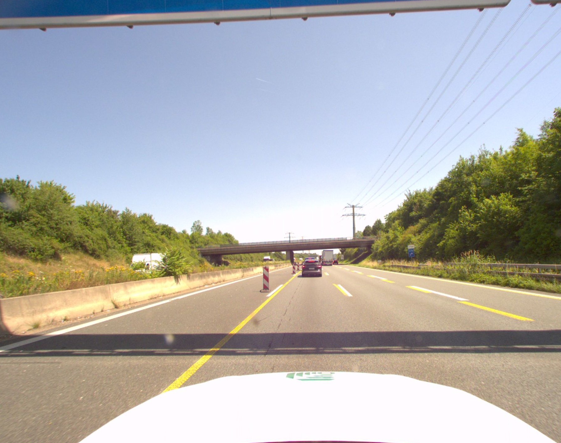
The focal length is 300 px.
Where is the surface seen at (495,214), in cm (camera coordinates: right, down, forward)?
(1773, -59, 2346)

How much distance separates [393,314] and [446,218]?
37.1 metres

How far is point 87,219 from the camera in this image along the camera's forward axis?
51.5 metres

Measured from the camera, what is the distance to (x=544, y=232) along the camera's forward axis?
18.5 meters

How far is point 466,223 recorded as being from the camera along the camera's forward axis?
90.8 ft

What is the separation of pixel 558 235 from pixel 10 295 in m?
26.2

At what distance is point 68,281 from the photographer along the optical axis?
935 centimetres

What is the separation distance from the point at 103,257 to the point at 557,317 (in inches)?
2187

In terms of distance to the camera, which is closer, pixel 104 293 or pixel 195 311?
pixel 195 311

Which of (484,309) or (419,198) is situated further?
(419,198)

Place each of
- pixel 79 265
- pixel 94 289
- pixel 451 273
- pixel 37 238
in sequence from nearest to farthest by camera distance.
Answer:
1. pixel 94 289
2. pixel 451 273
3. pixel 37 238
4. pixel 79 265

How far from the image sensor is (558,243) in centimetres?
1786

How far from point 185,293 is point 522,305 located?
13.5m

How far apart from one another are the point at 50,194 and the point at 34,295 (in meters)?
49.9

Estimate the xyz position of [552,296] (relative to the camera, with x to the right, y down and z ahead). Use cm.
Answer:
(1054, 282, 1050)

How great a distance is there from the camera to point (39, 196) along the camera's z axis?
144ft

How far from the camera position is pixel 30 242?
1539 inches

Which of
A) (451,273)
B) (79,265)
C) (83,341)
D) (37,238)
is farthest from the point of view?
(79,265)

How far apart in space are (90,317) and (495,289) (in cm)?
1609

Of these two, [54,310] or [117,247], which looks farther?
[117,247]

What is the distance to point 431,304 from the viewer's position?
9.16 metres

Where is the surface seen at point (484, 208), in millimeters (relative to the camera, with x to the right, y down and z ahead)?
(17840, -1097, 25013)

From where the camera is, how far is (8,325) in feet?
22.4
